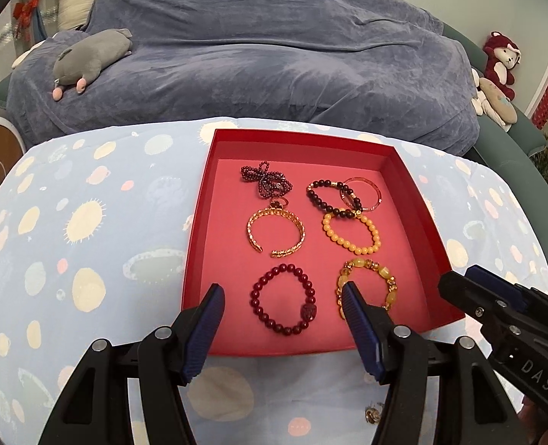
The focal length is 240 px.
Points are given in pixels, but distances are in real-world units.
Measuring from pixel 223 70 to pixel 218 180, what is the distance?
58.3 cm

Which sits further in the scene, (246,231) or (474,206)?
(474,206)

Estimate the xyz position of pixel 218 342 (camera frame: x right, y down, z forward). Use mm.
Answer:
(-46, 99, 173)

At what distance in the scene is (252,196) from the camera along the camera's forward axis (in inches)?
10.54

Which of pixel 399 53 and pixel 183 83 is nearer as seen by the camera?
pixel 183 83

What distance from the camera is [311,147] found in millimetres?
289

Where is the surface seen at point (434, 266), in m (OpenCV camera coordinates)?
(0.170, 0.047, 0.205)

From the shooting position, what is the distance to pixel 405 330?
72mm

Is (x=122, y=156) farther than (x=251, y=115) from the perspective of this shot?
No

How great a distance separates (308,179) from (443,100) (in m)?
1.012

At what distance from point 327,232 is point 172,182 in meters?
0.193

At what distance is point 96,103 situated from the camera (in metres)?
0.580

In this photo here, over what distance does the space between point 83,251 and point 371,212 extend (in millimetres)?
347

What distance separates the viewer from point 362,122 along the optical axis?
778mm

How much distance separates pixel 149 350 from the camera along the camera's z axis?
64 mm

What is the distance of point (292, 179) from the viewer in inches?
11.45

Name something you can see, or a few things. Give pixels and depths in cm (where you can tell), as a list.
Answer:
- red tray (197, 243): 19.1 cm
- dark red bead bracelet (261, 284)
- grey plush toy (89, 55)
- thin bangle (373, 189)
- purple bead string (265, 180)
- gold cuff (274, 210): 25.3 cm

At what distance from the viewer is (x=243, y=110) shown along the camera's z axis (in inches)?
27.90
